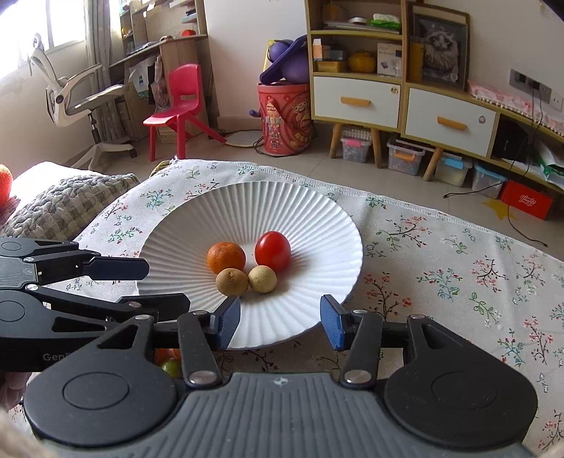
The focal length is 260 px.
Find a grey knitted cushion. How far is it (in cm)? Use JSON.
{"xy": [67, 201], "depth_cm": 34.0}
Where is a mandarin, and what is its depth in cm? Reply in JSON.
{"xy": [226, 257], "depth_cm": 23.1}
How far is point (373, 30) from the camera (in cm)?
70.3
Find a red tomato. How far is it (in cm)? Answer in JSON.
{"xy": [272, 250], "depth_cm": 23.3}
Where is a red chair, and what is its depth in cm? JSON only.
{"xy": [180, 102], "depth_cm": 127.6}
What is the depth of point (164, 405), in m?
0.043
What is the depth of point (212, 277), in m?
0.248
